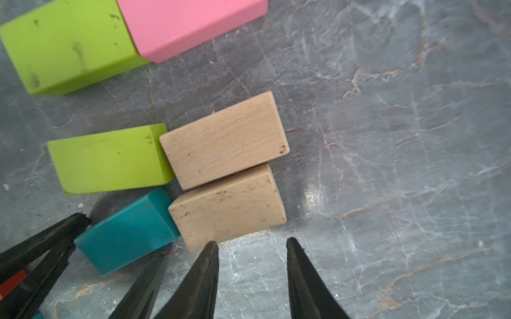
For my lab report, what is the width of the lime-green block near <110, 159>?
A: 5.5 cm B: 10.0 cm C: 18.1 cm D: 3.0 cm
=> D: 3.0 cm
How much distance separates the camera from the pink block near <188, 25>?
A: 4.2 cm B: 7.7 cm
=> B: 7.7 cm
